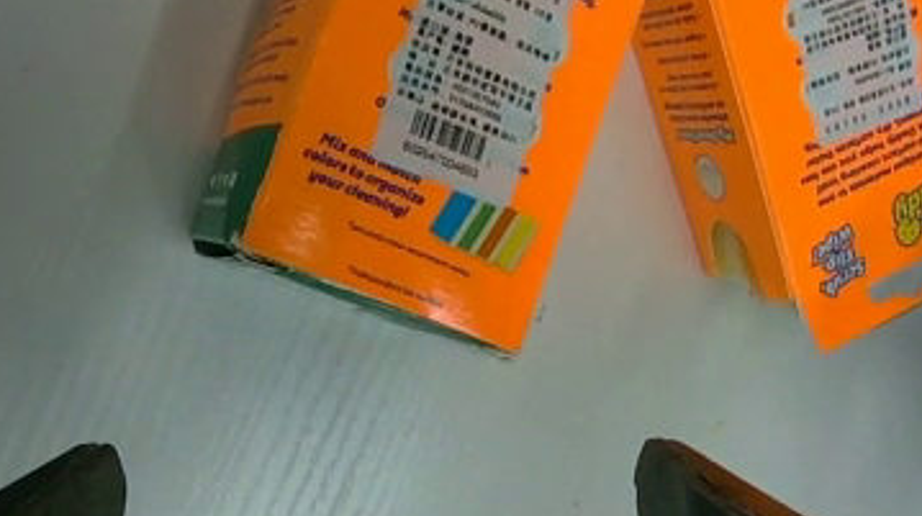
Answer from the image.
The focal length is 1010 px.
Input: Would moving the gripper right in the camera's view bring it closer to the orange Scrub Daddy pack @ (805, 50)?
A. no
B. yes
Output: B. yes
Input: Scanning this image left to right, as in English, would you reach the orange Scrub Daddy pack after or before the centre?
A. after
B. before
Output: A. after
